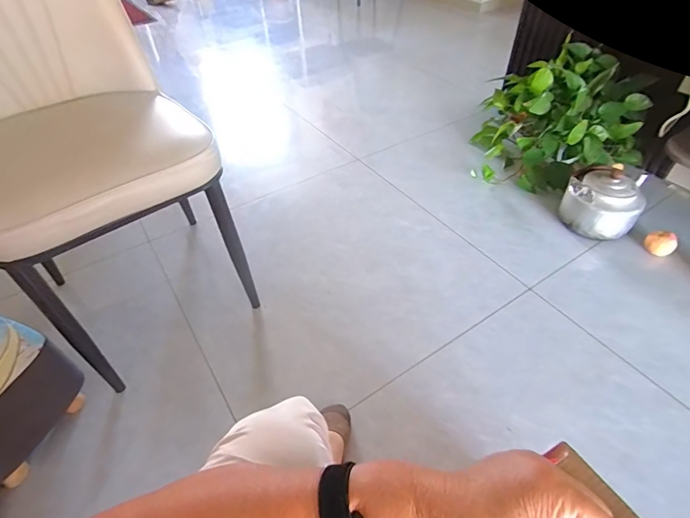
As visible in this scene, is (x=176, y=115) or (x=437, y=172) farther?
(x=437, y=172)

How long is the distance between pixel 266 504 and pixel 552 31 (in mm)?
1752

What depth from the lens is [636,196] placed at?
44.53 inches

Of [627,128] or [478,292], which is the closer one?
[478,292]

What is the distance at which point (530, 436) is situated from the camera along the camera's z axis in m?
0.81

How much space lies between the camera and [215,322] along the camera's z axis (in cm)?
99.4

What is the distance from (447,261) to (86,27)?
99.2cm

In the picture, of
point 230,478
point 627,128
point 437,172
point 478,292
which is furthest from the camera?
point 437,172

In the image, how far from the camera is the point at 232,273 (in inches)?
39.49

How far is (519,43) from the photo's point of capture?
1620mm

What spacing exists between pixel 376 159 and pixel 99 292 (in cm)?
112.5

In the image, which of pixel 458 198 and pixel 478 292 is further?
pixel 458 198

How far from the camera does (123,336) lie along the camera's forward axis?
2.999 feet

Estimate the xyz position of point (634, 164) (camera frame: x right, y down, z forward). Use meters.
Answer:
(0.991, -0.322, 1.375)

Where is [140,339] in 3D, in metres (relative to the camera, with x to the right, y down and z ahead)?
(-0.470, 0.184, 0.924)

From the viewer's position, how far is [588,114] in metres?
1.29

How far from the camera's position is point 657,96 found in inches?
52.30

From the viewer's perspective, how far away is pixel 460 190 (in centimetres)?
138.5

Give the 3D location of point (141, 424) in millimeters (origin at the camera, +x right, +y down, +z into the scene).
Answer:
(-437, 355, 865)

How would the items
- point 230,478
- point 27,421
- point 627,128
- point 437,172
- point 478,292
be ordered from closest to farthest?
point 230,478
point 27,421
point 478,292
point 627,128
point 437,172

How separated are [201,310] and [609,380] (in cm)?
92.7

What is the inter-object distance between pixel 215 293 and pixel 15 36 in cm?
63.5

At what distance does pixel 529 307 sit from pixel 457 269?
21.1 cm
